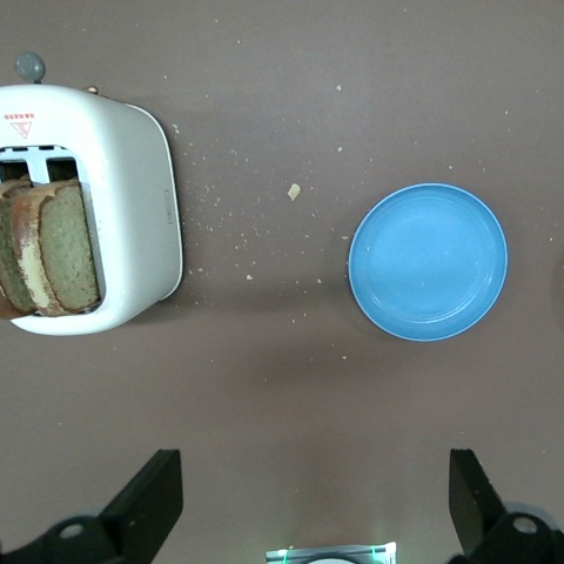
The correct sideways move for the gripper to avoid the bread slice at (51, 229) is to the right.
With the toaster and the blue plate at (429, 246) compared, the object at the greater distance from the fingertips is the blue plate.
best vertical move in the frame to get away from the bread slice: down
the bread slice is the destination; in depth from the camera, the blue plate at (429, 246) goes closer
